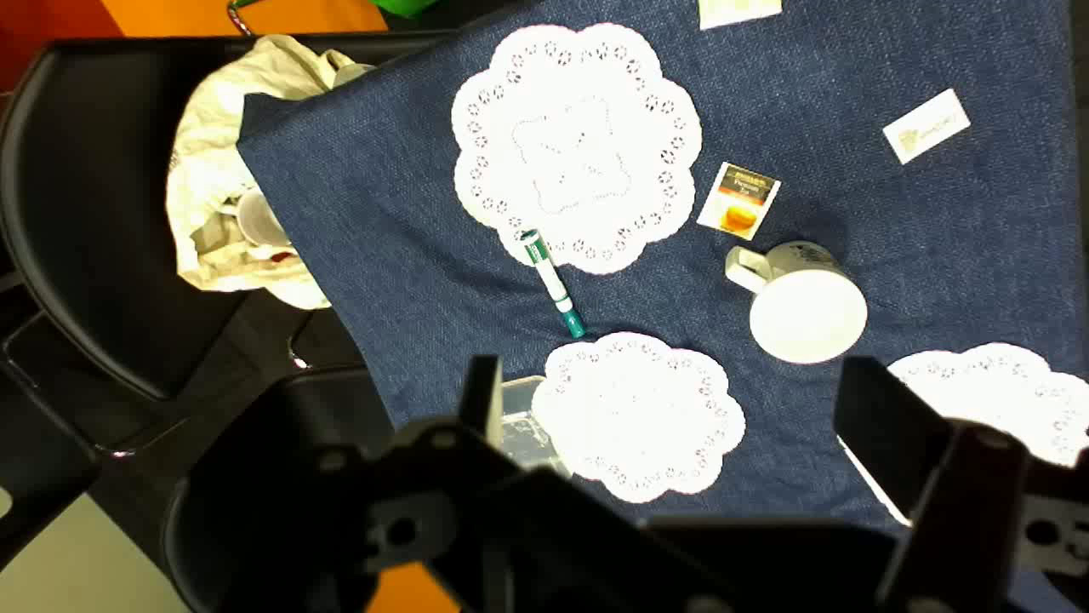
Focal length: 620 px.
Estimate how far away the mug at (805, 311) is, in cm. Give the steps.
Physical size ≈ 11.4 cm
Opposite edges: (776, 247), (828, 359)
Size in pixels = √((828 − 776)² + (359 − 247)²) = 123 px
Distance from the camera = focal length × physical size / size in pixels = 620 × 11.4 / 123 = 57.5 cm
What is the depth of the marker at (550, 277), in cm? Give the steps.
Physical size ≈ 13.6 cm
Opposite edges: (526, 232), (582, 335)
Size in pixels = √((582 − 526)² + (335 − 232)²) = 117 px
Distance from the camera = focal length × physical size / size in pixels = 620 × 13.6 / 117 = 72.1 cm
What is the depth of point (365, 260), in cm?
72.2
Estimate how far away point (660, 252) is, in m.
0.644
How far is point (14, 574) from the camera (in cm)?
190.2
